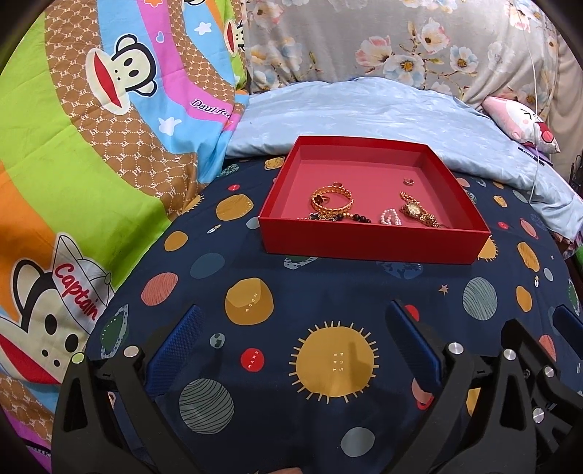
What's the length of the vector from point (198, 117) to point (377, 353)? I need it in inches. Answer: approximately 21.7 inches
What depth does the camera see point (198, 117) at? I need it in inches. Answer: approximately 17.3 inches
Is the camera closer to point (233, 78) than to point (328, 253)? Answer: no
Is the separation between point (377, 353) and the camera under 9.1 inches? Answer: yes
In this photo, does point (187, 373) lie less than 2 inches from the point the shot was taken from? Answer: no
